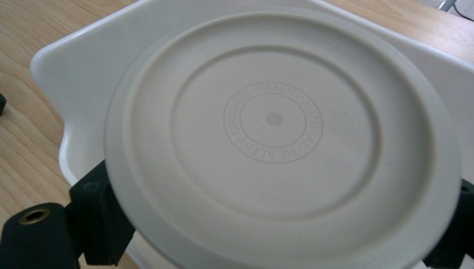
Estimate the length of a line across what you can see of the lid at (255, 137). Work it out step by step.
True span ≈ 9.8 cm
Opposite edges: (105, 137), (454, 137)
Span in the image = 454 − 105 = 349 px
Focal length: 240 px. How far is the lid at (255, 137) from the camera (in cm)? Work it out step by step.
Depth = focal length × true span / span in the image = 240 × 9.8 / 349 = 6.7 cm
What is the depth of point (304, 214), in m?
0.063
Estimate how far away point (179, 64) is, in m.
0.084
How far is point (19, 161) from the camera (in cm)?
17.2
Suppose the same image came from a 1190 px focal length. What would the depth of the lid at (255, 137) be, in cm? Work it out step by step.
Depth = focal length × true span / span in the image = 1190 × 9.8 / 349 = 33.4 cm
